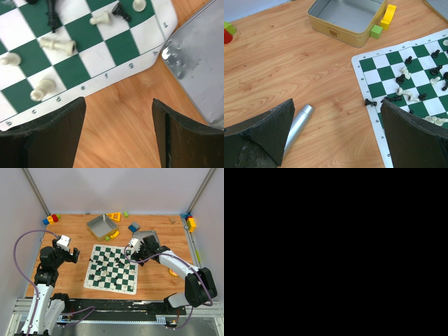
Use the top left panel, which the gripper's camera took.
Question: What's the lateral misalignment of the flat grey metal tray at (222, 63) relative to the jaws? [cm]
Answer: 15.6 cm right.

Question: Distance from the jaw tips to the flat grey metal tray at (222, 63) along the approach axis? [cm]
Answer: 8.8 cm.

